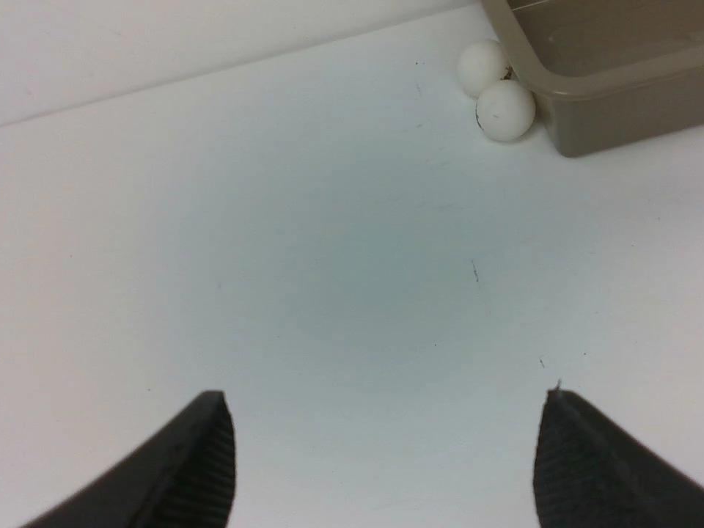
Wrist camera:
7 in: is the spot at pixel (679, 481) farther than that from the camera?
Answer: no
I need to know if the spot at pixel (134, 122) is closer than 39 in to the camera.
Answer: yes
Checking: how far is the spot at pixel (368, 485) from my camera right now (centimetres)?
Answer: about 34.2 cm
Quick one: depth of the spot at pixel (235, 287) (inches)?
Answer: about 16.9 in
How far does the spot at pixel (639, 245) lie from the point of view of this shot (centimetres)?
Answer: about 39.5 cm
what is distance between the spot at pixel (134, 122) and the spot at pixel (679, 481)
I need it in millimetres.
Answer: about 522 mm
